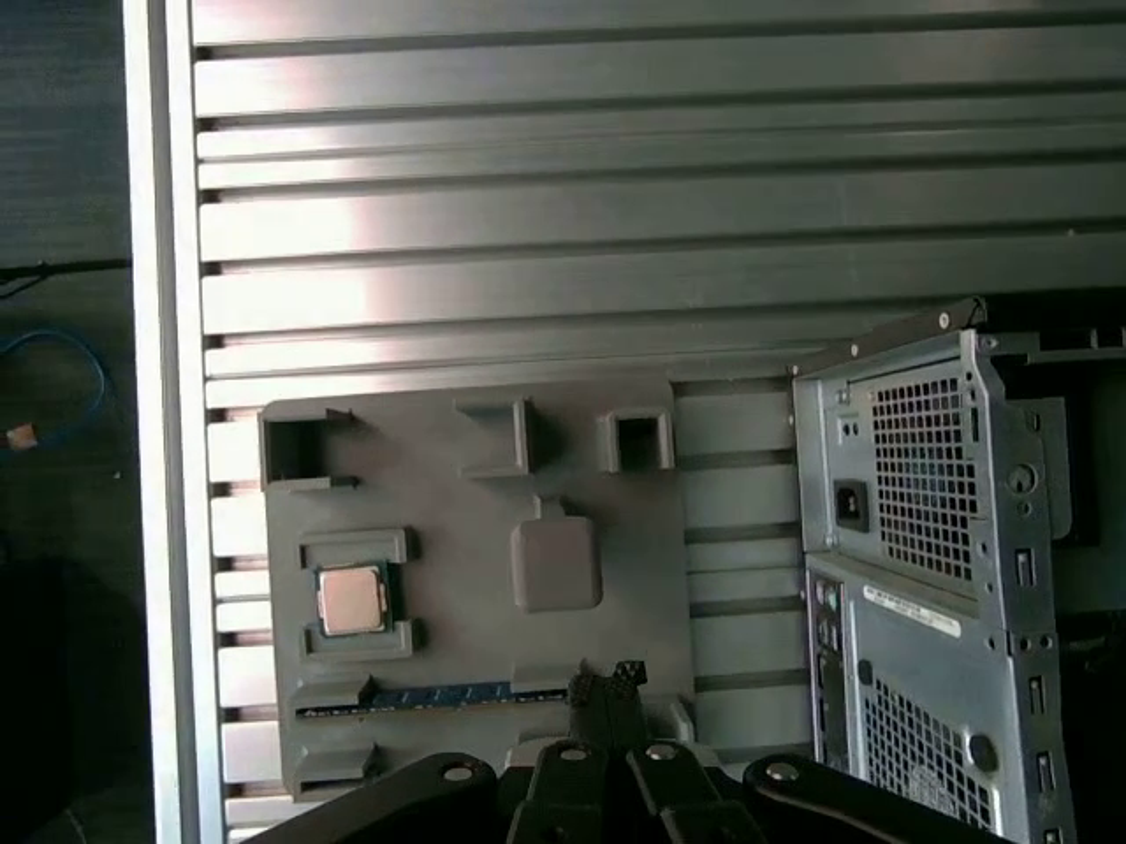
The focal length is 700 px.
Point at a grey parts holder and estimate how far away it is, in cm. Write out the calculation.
Position in the image: (463, 554)
Opposite edges: (274, 600), (685, 574)
Span in the image = √((685 - 274)² + (600 - 574)²) = 412 px
Physical span ≈ 21.7 cm
Distance from the camera = focal length · physical span / span in the image = 700 · 21.7 / 412 = 36.9 cm
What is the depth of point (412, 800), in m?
0.10
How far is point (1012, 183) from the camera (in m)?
0.39
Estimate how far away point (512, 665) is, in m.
0.37
